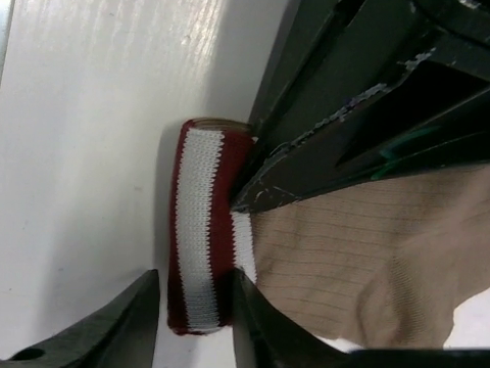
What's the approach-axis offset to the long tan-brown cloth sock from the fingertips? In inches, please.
0.9
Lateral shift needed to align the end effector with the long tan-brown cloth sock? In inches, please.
3.1 right
